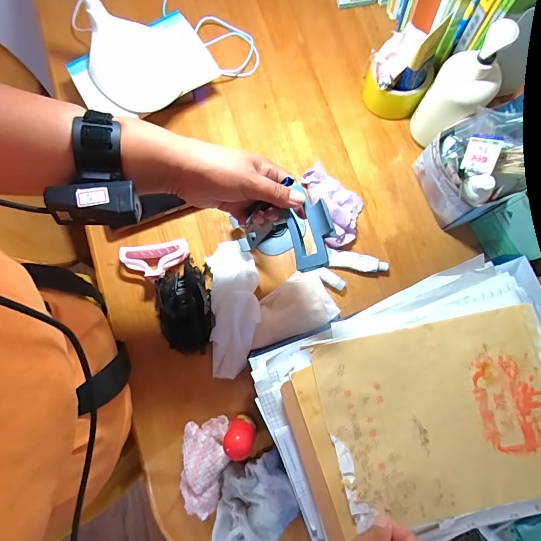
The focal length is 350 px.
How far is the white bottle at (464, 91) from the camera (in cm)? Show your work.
Edge pixels: (409, 121), (518, 36)
Actual size: about 17.8 cm
Size in the image = sqrt((518 - 409)^2 + (121 - 36)^2) = 138 px
Depth = focal length * actual size / size in the image = 350 * 17.8 / 138 = 45.1 cm
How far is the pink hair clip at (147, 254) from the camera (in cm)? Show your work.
Edge pixels: (120, 261), (189, 252)
Actual size: about 10.1 cm
Size in the image = sqrt((189 - 120)^2 + (261 - 252)^2) = 70 px
Depth = focal length * actual size / size in the image = 350 * 10.1 / 70 = 50.5 cm
